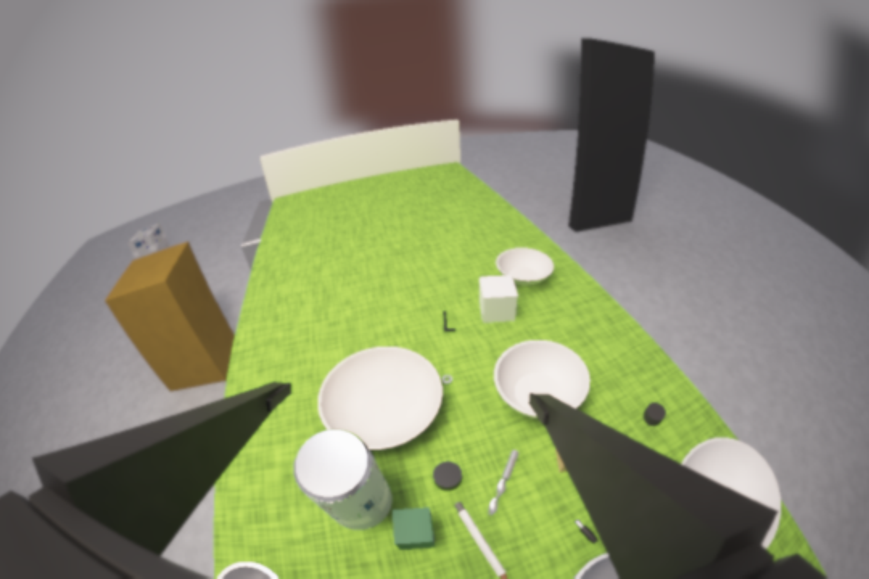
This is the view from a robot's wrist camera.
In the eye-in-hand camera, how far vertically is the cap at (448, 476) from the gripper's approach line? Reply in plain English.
Moving 174mm down aligns it.

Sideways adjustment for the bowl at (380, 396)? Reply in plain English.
Best guess: 61mm to the left.

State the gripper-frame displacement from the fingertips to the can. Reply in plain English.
The fingertips need to go 66mm to the left, 123mm down and 116mm forward.

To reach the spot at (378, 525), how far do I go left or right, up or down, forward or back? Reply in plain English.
Go 49mm to the left, 221mm down and 167mm forward.

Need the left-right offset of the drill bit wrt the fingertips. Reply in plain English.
Best guess: 88mm to the right.

